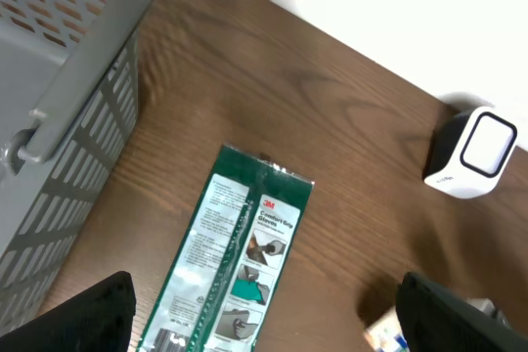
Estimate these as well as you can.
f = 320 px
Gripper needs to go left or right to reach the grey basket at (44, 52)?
Left!
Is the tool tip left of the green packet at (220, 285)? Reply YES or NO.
NO
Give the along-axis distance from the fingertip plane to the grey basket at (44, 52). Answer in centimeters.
32.8cm forward.
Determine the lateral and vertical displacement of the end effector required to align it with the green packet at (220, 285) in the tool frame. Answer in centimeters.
Go 5.5cm left and 22.2cm down.
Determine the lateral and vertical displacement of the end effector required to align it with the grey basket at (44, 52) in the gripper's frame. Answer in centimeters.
It's 26.2cm left and 4.1cm up.
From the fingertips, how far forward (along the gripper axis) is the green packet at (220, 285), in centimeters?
22.4cm or so.
